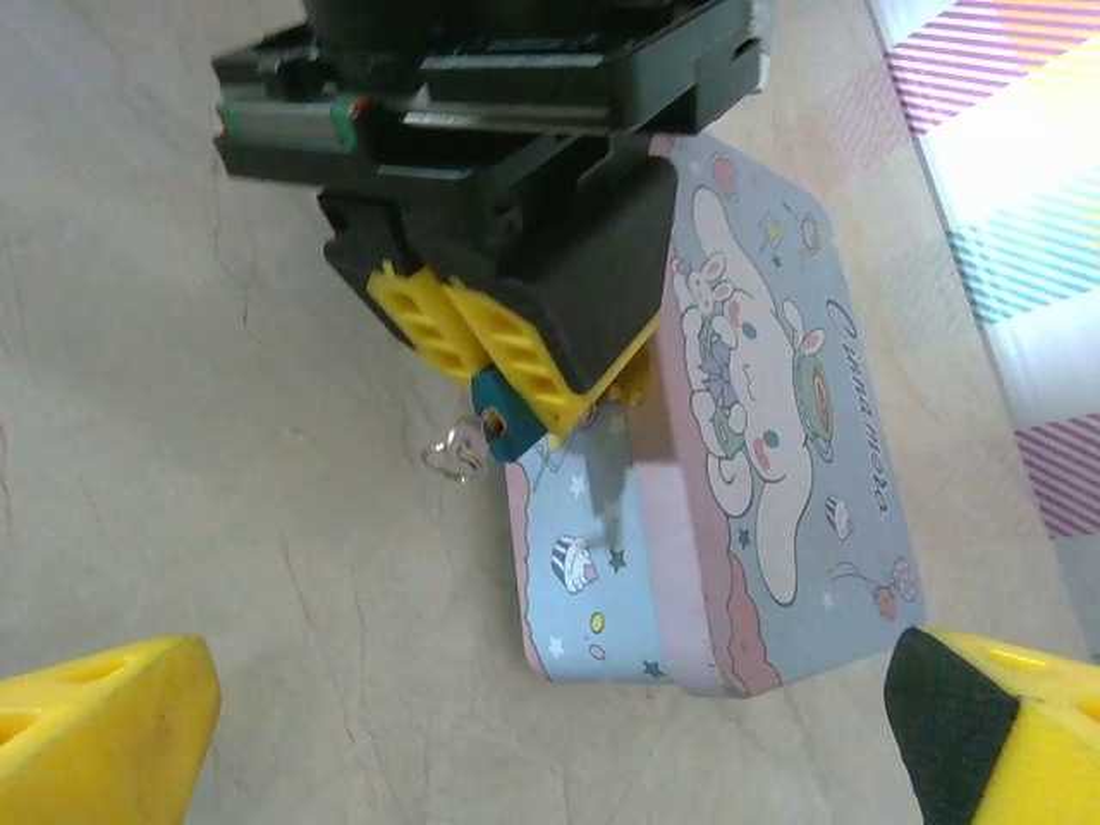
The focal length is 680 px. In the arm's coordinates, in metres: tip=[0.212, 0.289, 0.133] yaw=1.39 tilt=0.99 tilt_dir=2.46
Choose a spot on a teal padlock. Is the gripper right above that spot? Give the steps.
Teal padlock: pixel (501, 425)
Spot straight below the gripper: (288, 670)
Error right in the image ≈ 0.027 m
Error up in the image ≈ 0.059 m
Image right, in the arm's axes = (cos(yaw), sin(yaw)) = (cos(1.39), sin(1.39)) = (0.180, 0.984)
Image up, in the arm's axes = (-sin(yaw), cos(yaw)) = (-0.984, 0.180)
Move = error right * image right + error up * image up = 0.027 * (0.180, 0.984) + 0.059 * (-0.984, 0.180) = (-0.053, 0.037) m
Goal = tip + move = (0.212, 0.289) + (-0.053, 0.037) = (0.159, 0.326) m
Length of the move = sqrt((-0.053)^2 + 0.037^2) = 0.065 m
Lined up (within 0.02 m)? 0.065 >= 0.02, so no
